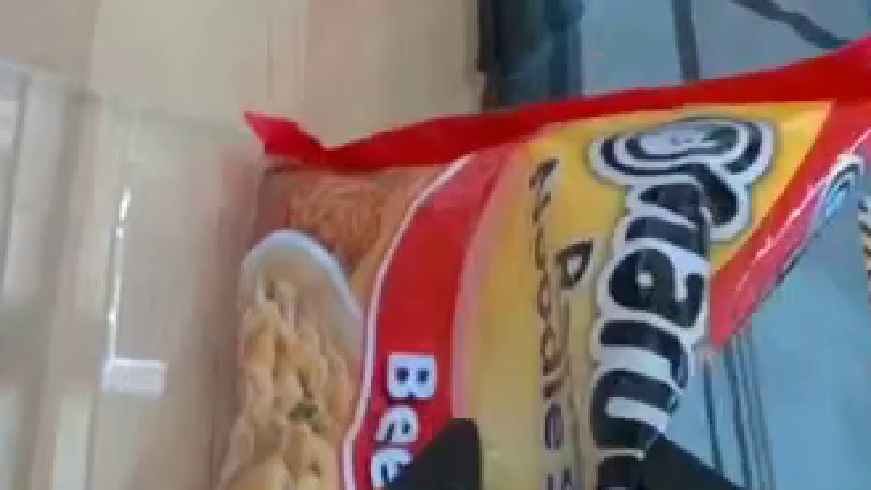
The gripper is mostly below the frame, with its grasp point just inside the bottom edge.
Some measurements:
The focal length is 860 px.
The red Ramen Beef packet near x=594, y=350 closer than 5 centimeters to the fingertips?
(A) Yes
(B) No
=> A
